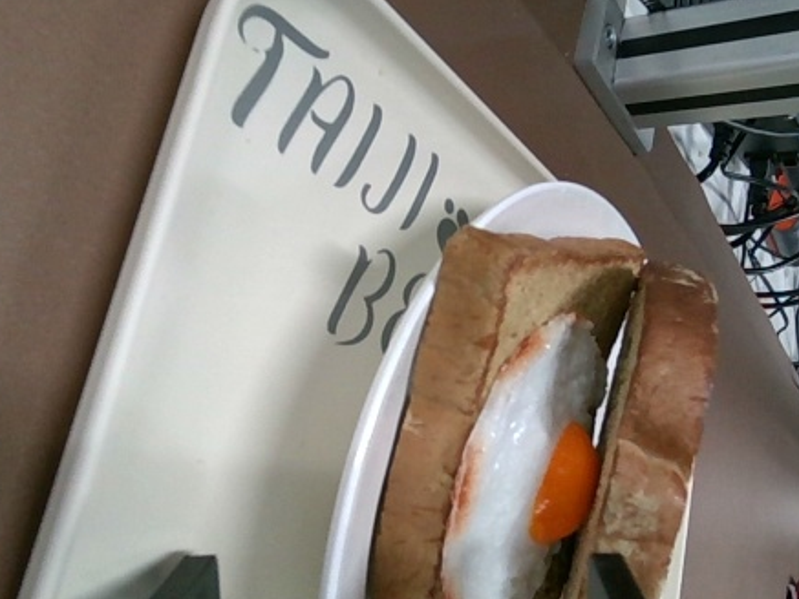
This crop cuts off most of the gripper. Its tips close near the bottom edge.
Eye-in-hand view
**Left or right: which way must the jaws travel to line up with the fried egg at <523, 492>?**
right

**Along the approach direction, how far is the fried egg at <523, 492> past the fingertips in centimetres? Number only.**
1.2

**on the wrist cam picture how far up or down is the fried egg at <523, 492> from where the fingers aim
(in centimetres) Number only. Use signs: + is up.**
1.6

